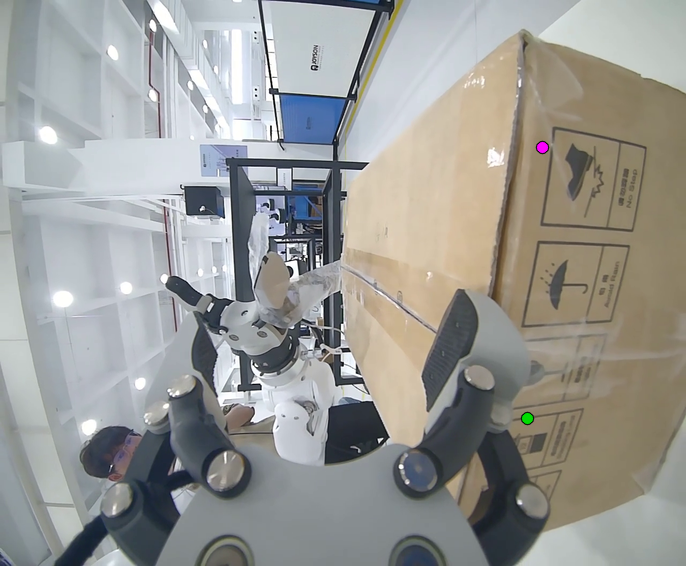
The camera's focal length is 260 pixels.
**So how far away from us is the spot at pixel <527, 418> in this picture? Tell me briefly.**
11cm or so.

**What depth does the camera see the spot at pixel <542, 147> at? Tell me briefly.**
Looks like 8cm.

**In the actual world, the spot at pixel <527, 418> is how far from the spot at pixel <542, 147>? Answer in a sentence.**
It comes to 11cm.

